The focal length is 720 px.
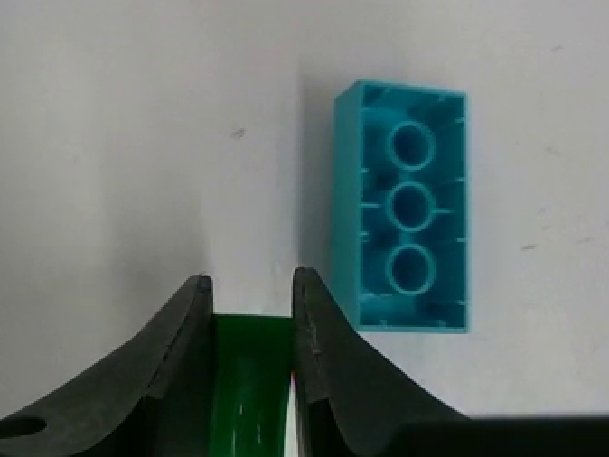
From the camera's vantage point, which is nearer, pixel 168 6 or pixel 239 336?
pixel 239 336

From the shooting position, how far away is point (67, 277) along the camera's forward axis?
0.178 metres

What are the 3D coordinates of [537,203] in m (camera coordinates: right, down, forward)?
(0.071, -0.008, 0.220)

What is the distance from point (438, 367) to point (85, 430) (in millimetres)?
148

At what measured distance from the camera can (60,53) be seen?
0.182m

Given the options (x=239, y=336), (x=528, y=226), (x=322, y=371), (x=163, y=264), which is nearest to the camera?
(x=322, y=371)

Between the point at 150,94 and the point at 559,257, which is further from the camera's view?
the point at 559,257

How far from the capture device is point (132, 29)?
18.9cm

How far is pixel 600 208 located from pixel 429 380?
8.0 cm

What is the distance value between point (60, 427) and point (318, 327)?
0.046 m

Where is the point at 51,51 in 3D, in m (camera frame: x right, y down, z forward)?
(-0.066, -0.046, 0.182)

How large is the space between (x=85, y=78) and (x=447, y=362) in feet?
0.415

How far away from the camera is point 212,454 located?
0.452ft

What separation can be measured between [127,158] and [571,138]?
0.138m

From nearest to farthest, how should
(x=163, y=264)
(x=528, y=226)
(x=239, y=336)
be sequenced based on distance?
(x=239, y=336) < (x=163, y=264) < (x=528, y=226)

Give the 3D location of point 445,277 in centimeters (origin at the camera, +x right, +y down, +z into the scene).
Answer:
(3.6, 1.3, 18.8)

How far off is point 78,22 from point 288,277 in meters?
0.088

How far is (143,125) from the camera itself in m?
0.187

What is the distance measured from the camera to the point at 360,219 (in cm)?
17.7

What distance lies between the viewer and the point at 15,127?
17.7 centimetres

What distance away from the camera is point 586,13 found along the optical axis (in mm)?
234

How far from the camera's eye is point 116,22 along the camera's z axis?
0.187 meters

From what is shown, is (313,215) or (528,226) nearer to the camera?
(313,215)
